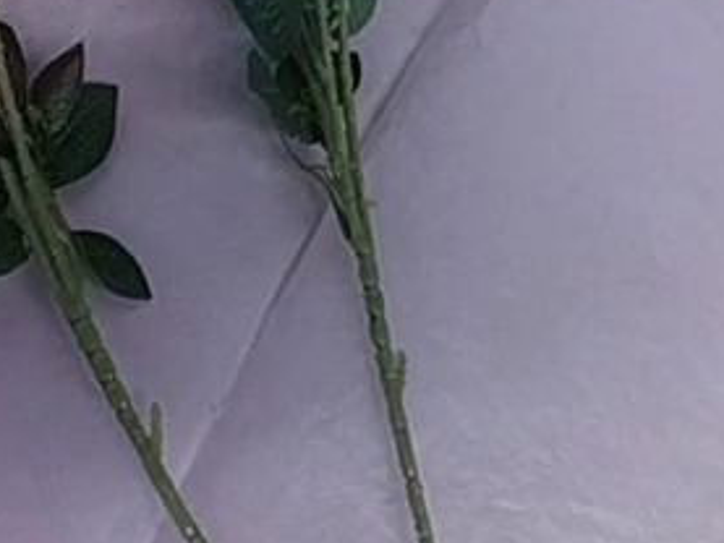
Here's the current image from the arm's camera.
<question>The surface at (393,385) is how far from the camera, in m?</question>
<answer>I'd say 0.285 m.</answer>
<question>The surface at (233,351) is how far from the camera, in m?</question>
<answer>I'd say 0.282 m.</answer>
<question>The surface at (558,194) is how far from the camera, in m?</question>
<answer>I'd say 0.329 m.</answer>
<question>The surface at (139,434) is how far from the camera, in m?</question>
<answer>I'd say 0.262 m.</answer>
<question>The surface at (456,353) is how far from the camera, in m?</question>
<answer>I'd say 0.298 m.</answer>
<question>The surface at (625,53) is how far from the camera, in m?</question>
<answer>I'd say 0.357 m.</answer>
